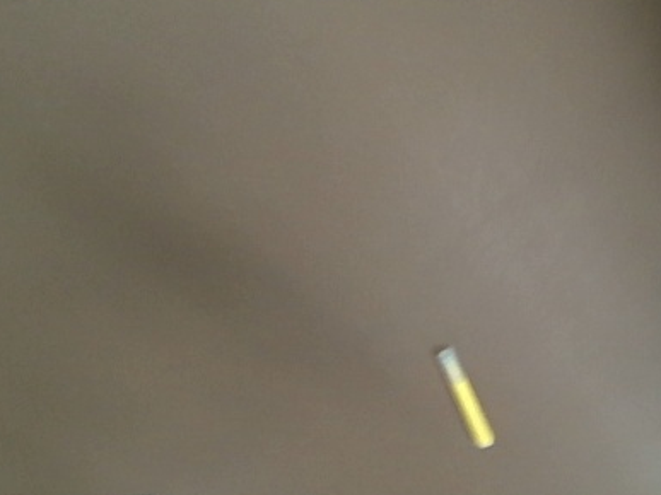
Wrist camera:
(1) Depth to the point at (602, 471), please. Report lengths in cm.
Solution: Maybe 73 cm.
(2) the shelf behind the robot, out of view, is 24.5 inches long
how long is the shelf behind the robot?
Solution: the shelf behind the robot is 24.5 inches long.
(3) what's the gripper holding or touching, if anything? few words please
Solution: nothing that can be seen
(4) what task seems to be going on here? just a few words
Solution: maybe picking up a small object
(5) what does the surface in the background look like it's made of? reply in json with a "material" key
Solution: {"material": "unclear, a smooth plain brownish-grey surface"}
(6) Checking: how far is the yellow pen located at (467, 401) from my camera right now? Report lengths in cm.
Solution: About 64 cm from the camera.
